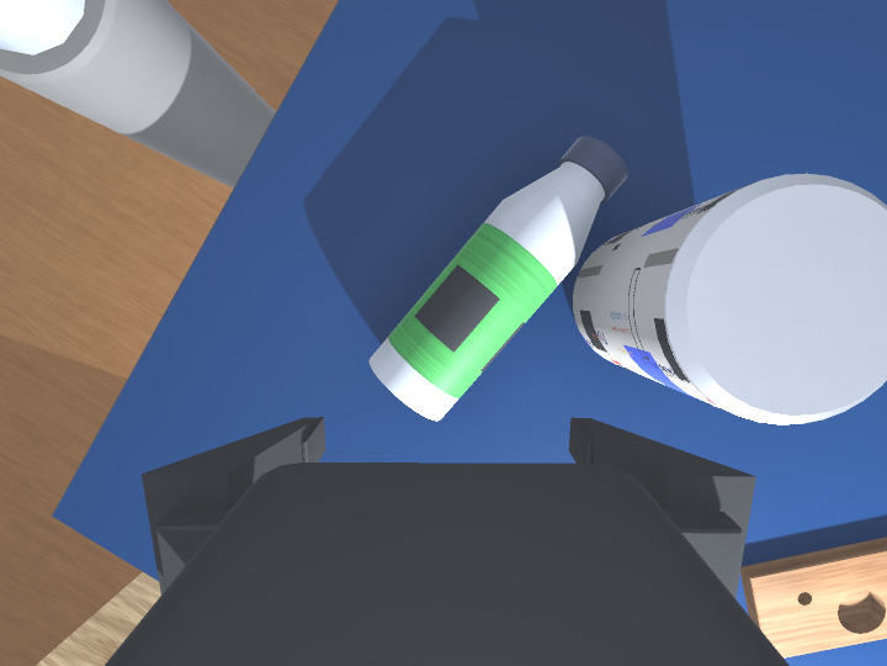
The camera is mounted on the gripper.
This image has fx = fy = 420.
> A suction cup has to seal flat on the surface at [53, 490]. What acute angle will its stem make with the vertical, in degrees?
0
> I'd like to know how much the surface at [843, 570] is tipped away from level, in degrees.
0
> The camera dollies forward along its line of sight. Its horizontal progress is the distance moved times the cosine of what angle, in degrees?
85
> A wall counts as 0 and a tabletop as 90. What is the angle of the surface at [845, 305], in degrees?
90
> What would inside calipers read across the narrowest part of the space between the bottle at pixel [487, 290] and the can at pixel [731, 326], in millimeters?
8
